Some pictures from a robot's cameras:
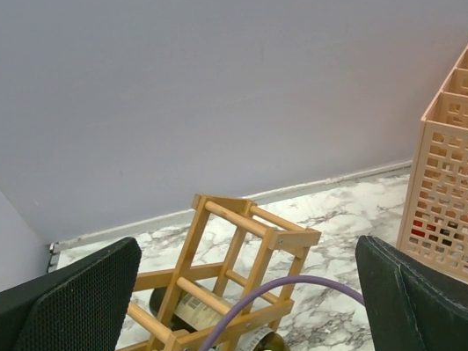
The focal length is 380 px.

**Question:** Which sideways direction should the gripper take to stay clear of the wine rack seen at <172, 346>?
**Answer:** right

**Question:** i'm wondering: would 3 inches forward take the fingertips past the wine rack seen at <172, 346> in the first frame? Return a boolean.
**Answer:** true

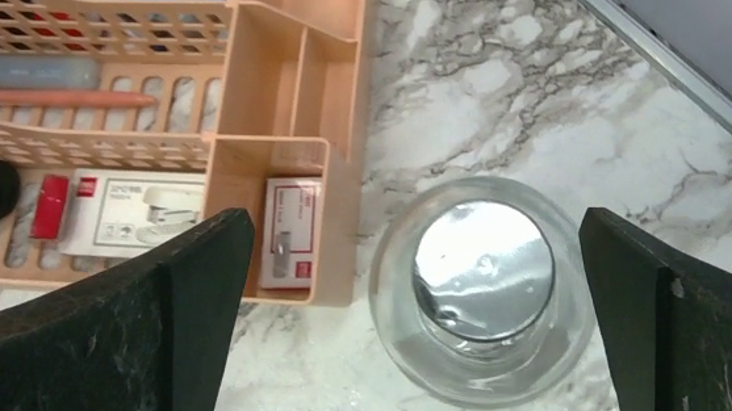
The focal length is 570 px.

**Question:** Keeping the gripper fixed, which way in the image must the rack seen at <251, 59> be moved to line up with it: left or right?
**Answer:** right

